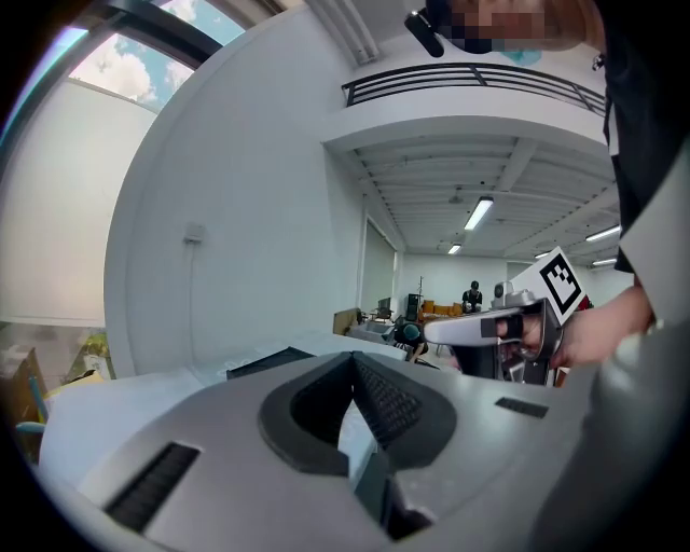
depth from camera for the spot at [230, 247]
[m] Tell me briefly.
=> The spot at [230, 247] lies at roughly 0.745 m from the camera.
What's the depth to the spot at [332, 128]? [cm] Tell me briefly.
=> The distance between the lens and the spot at [332, 128] is 126.0 cm.
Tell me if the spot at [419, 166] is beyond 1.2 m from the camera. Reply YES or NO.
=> YES.
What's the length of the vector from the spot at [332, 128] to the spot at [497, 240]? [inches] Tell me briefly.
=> The 3D distance between the spot at [332, 128] and the spot at [497, 240] comes to 202.2 in.
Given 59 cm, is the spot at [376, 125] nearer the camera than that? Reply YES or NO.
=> NO.
